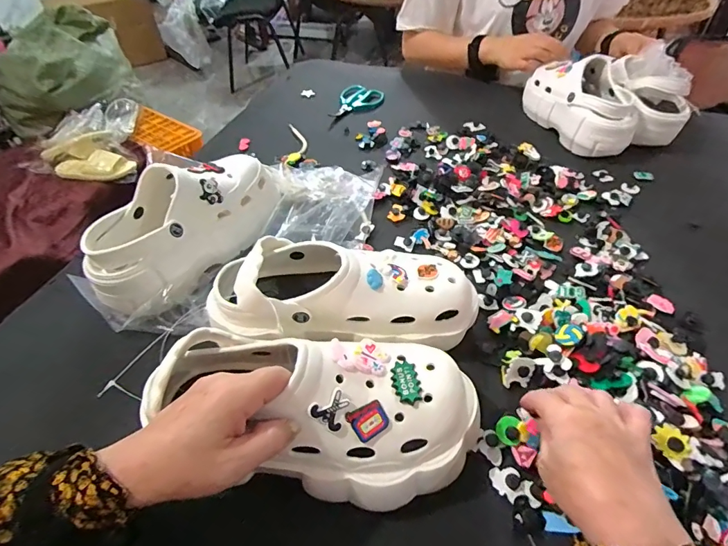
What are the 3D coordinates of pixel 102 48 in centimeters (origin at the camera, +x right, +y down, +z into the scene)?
(-95.9, -82.3, 152.8)

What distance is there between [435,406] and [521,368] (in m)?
0.133

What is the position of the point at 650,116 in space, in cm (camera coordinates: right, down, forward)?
(48.0, -26.2, 69.7)

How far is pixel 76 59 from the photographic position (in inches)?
57.04

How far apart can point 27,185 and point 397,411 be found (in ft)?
5.000

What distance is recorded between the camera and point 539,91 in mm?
768

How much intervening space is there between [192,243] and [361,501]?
32.7 centimetres

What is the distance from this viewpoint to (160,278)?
1.470ft

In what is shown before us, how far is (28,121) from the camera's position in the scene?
5.293ft

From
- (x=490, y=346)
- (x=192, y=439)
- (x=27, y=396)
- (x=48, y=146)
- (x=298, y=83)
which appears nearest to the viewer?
(x=192, y=439)

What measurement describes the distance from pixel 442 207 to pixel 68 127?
155.1 centimetres

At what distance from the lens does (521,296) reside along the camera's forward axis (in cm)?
48.1

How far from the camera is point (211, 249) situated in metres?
0.498

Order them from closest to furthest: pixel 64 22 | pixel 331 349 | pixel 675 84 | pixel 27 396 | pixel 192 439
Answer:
pixel 192 439
pixel 331 349
pixel 27 396
pixel 675 84
pixel 64 22

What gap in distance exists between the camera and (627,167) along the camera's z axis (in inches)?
26.59

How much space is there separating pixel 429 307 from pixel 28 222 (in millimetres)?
1438

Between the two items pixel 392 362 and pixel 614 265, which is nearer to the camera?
pixel 392 362

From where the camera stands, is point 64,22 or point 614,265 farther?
point 64,22

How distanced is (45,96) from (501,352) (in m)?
1.818

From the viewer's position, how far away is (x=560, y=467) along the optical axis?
0.926ft

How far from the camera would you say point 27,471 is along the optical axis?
27.5 centimetres

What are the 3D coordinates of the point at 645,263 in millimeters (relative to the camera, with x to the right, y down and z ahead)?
(362, -12, 534)

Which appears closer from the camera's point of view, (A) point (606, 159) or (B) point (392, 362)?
(B) point (392, 362)
